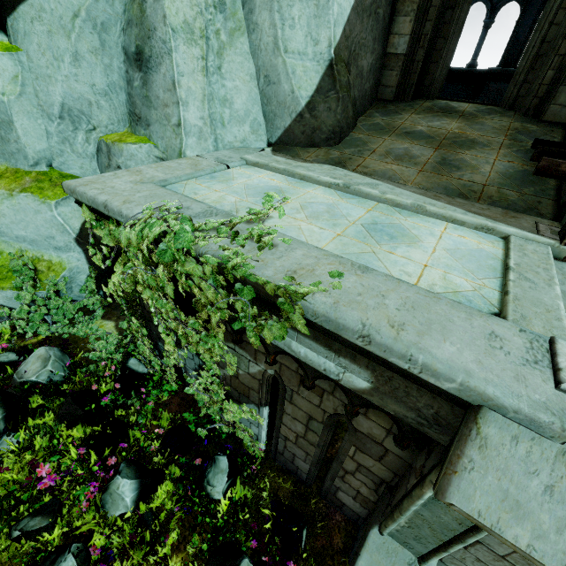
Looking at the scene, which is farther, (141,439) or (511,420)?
(141,439)

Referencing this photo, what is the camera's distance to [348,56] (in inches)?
219

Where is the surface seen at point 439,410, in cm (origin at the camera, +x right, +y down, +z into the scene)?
(116, 95, 210)

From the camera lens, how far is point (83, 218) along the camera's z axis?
6176mm

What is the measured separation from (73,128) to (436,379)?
7508 millimetres

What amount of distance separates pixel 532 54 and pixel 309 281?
788 cm

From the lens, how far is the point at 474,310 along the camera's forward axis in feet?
7.28

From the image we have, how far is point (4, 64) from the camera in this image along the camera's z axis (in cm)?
491

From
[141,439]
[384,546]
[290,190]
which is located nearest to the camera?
[384,546]

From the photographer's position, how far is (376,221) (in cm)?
363

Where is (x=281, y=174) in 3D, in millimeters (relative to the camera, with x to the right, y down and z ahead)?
(-23, -1877, 4902)

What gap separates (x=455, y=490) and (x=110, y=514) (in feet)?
13.6

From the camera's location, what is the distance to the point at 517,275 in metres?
2.72

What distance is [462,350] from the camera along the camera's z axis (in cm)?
187

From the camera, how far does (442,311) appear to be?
2.18 meters

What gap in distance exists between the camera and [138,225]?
279 centimetres

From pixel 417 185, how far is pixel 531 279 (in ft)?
8.13

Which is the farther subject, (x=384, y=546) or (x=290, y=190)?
(x=290, y=190)

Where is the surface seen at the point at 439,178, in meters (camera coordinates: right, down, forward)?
(2.62, -1.75, 4.72)

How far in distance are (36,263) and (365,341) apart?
7086 millimetres

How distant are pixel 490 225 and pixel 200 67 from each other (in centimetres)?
518

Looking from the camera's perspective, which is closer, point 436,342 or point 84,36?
point 436,342

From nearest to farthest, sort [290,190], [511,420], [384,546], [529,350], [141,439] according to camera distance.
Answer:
[511,420]
[529,350]
[384,546]
[290,190]
[141,439]
